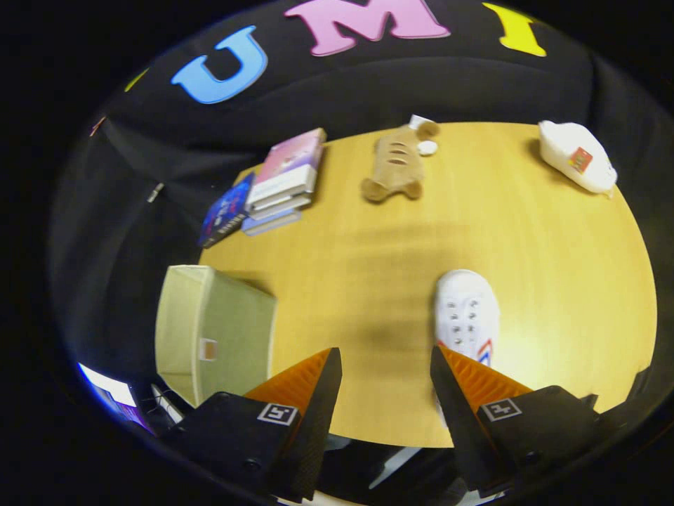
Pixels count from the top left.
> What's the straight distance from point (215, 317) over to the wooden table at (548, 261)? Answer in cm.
50.5 cm
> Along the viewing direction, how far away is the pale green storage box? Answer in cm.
29.8 cm
